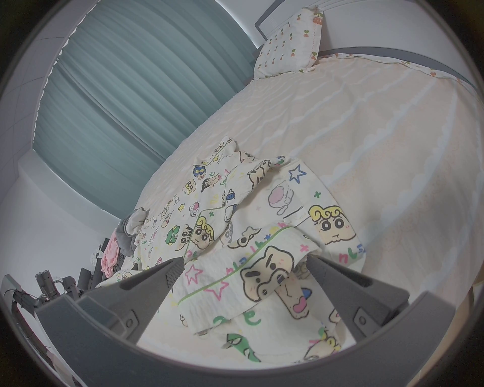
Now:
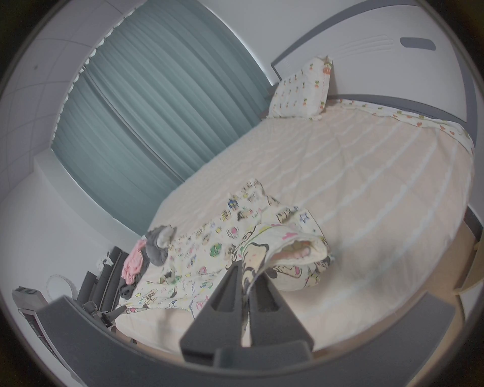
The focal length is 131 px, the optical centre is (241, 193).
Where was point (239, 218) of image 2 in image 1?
[203, 189]
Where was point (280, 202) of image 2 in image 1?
[257, 157]
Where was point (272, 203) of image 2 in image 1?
[245, 160]
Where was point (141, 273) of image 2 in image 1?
[119, 265]
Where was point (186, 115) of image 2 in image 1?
[162, 88]
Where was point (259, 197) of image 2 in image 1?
[228, 154]
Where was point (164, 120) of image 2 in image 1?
[139, 96]
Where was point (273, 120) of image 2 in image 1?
[258, 81]
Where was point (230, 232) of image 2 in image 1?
[192, 209]
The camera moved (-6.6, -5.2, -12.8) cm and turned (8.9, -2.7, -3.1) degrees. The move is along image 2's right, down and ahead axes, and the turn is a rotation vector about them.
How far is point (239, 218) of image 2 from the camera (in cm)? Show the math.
Match in image 1: (203, 189)
Lens distortion: small
Without the rotation = (203, 189) rotated by (-8.9, 2.7, 3.1) degrees = (209, 207)
Shift in x = 209 - 239 = -30 px
Pixels from centre = 209 - 241 = -32 px
Depth = (focal length * move right - pixels from centre * move ahead) / shift = (131 * (-6.6) - (-32) * (-12.8)) / (-30) = (-864.6 - 409.6) / (-30) = -1274.2 / (-30) = 42.5 cm
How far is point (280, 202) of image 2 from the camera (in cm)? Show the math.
Match in image 1: (257, 157)
Lens distortion: small
Without the rotation = (257, 157) rotated by (-8.9, 2.7, 3.1) degrees = (264, 179)
Shift in y = 179 - 202 = -23 px
Pixels from centre = 179 - 193 = -14 px
Depth = (focal length * move down - pixels from centre * move ahead) / shift = (131 * (-5.2) - (-14) * (-12.8)) / (-23) = (-681.2 - 179.2) / (-23) = -860.4 / (-23) = 37.4 cm
